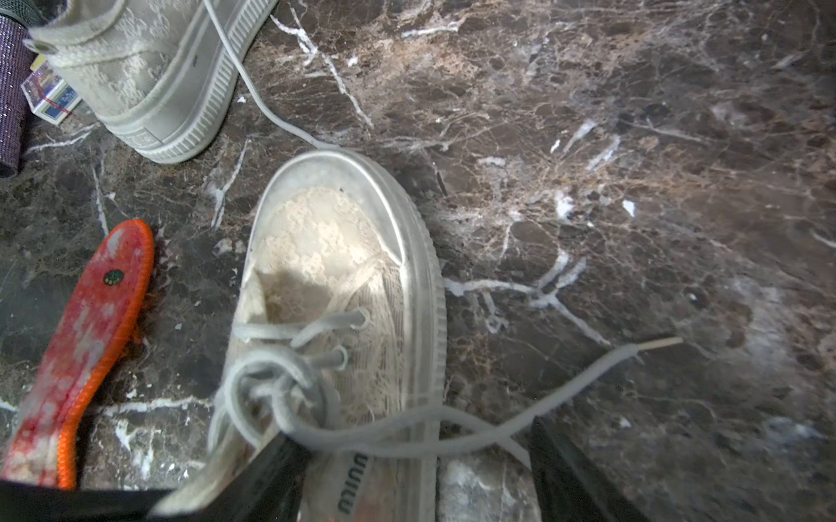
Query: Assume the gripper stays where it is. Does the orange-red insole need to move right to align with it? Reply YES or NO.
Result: YES
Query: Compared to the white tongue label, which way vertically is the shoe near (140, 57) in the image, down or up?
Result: Up
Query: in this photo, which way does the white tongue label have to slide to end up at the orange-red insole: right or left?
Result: Left
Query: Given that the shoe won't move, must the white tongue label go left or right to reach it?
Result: Left
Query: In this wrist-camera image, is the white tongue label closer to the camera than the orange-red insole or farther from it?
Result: Closer
